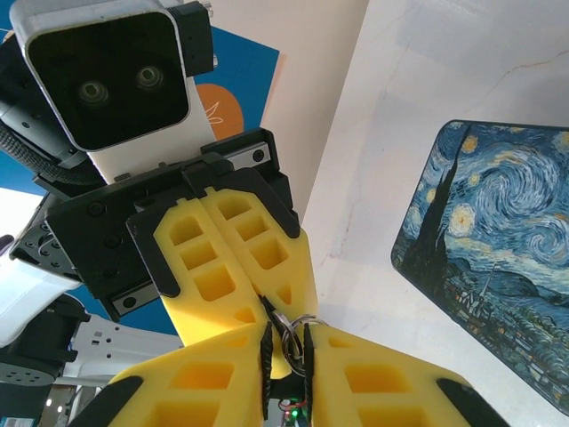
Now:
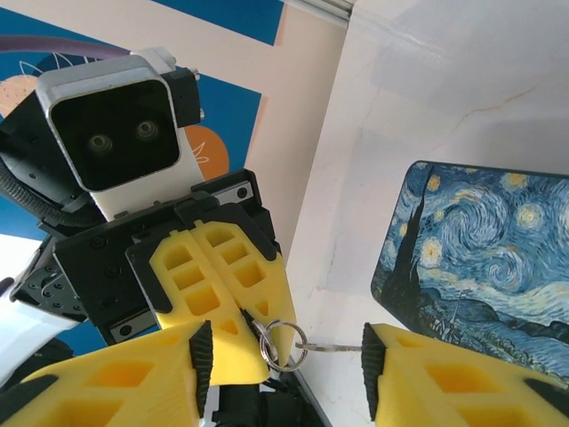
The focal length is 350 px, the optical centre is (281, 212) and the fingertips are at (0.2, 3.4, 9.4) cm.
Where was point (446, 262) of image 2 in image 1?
[479, 231]
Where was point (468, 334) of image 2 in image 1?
[500, 309]
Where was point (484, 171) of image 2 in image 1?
[533, 130]
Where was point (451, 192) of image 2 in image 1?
[490, 154]
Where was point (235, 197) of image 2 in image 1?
[250, 161]
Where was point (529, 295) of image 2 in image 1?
out of view
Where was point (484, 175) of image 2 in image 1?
[532, 135]
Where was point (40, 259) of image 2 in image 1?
[36, 217]
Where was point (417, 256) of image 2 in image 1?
[445, 224]
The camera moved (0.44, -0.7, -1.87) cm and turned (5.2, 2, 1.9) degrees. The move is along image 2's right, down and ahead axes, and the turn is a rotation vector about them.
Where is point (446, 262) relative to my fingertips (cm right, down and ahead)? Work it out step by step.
In image 1: (479, 231)
Lens distortion: small
With the camera's turn undone = (479, 231) rotated by (-5.2, -2, -1.9) degrees = (466, 256)
Parallax in x = 466 − 446 = 20 px
Pixels from centre = 466 − 281 = 185 px
Depth = (focal length × move right − pixels from centre × move ahead) / parallax = (350 × 0.44 − 185 × (-1.87)) / 20 = (154 − (-345.95)) / 20 = 499.95 / 20 = 25.0 cm
Right of the camera ≈ 11.9 cm
Down from the camera ≈ 3.7 cm
From the fingertips = (right, down, depth) − fingertips = (11.9, 3.7, 25.0) − (0.2, 3.4, 9.4) = (11.7, 0.3, 15.6) cm
If I closed now, would that point be between the fingertips? no
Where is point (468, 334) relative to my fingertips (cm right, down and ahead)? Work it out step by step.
In image 1: (500, 309)
Lens distortion: small
With the camera's turn undone = (500, 309) rotated by (-5.2, -2, -1.9) degrees = (493, 334)
Parallax in x = 493 − 468 = 25 px
Pixels from centre = 493 − 281 = 212 px
Depth = (focal length × move right − pixels from centre × move ahead) / parallax = (350 × 0.44 − 212 × (-1.87)) / 25 = (154 − (-396.44)) / 25 = 550.44 / 25 = 22.0 cm
Right of the camera ≈ 11.9 cm
Down from the camera ≈ 7.8 cm
From the fingertips = (right, down, depth) − fingertips = (11.9, 7.8, 22.0) − (0.2, 3.4, 9.4) = (11.7, 4.4, 12.6) cm
If I closed now, would that point be between the fingertips? no
